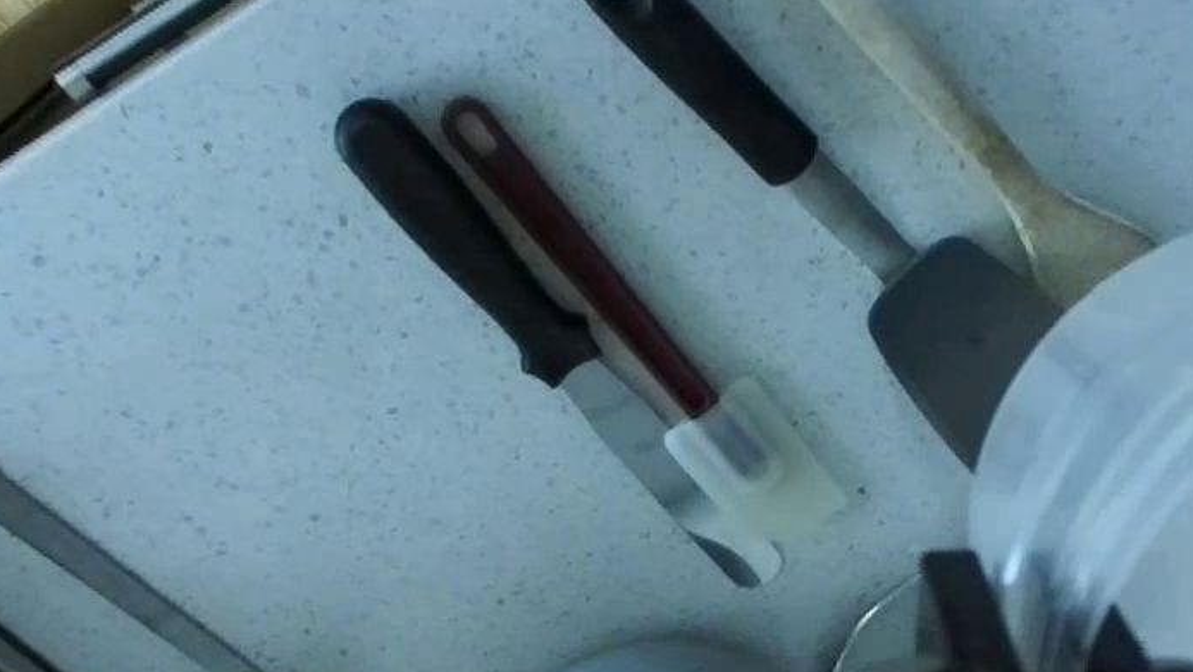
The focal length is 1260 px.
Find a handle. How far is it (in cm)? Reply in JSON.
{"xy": [398, 168], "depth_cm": 46.5}
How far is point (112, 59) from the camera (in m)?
0.510
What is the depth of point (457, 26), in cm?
46.4
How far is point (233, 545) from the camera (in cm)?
55.3
